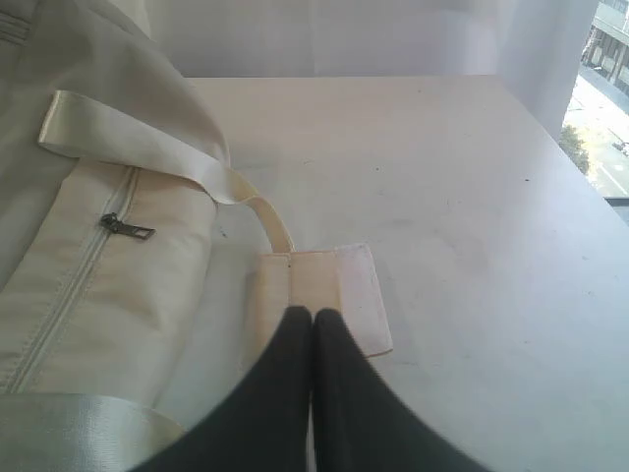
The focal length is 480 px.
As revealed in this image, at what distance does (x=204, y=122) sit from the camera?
407mm

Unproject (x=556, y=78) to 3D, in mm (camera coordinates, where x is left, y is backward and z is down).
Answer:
(-373, -750, -209)

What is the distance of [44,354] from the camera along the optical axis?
24.1cm

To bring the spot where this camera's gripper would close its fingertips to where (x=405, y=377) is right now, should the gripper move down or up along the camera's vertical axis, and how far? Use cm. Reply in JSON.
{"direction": "down", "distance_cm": 6.7}

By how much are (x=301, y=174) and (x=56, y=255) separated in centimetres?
25.3

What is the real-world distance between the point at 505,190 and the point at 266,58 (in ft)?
1.467

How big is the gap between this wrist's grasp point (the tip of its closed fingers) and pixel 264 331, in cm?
20.7

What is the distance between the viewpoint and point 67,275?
27.8cm

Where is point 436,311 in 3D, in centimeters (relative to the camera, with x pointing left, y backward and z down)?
(-8.6, -34.0, 6.7)

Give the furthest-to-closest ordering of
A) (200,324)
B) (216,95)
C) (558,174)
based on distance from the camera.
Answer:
1. (216,95)
2. (558,174)
3. (200,324)

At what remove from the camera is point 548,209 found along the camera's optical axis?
1.431 feet

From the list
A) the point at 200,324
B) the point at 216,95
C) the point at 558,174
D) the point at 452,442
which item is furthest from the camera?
the point at 216,95

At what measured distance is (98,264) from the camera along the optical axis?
287 millimetres

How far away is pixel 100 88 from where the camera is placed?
350 mm

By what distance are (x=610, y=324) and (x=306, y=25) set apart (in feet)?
1.879

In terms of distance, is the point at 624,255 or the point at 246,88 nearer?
the point at 624,255

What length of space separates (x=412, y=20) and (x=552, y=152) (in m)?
0.312

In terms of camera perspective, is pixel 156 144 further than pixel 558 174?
No

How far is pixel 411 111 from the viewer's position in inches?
24.03

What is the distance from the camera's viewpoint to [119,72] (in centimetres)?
36.0

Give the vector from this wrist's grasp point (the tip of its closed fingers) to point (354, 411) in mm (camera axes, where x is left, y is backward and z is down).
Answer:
(-7, 46, -2)

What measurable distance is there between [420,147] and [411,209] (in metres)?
0.119

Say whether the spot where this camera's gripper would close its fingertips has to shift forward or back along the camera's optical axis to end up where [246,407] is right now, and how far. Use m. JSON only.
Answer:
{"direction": "back", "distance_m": 0.046}

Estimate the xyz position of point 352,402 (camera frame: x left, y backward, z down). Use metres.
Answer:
(-0.006, -0.077, 0.030)

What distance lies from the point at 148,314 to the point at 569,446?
0.785ft

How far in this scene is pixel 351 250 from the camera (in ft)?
1.254

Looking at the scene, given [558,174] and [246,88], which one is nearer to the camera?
[558,174]
